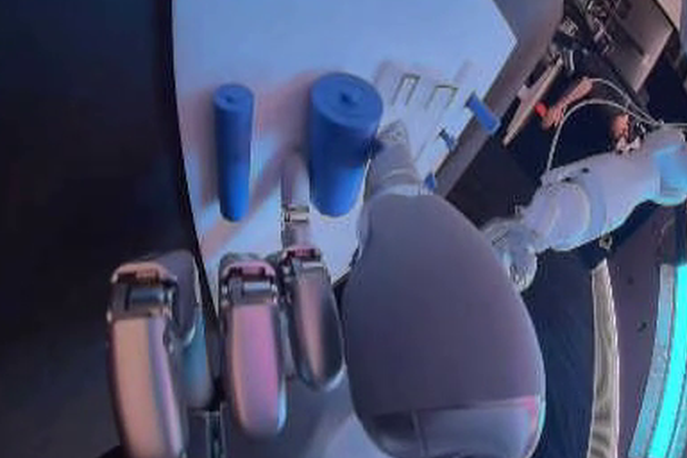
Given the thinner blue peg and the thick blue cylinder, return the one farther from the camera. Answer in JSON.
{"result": "thick blue cylinder"}
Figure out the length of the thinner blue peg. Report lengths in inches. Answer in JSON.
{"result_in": 1.9}
